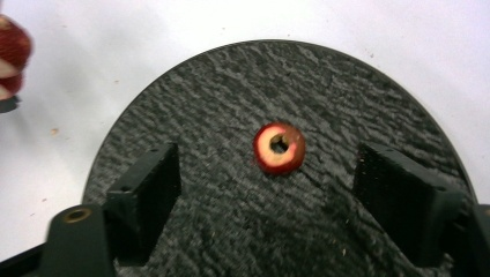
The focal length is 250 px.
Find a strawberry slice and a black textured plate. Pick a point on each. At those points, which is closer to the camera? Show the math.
Strawberry slice: at (265, 156), depth ≈ 13.5 cm
Black textured plate: at (231, 98), depth ≈ 15.9 cm
Depths: 13.5 < 15.9
Answer: strawberry slice
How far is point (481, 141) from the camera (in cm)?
14.2
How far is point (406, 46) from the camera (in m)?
0.163
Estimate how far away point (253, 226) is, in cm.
14.4
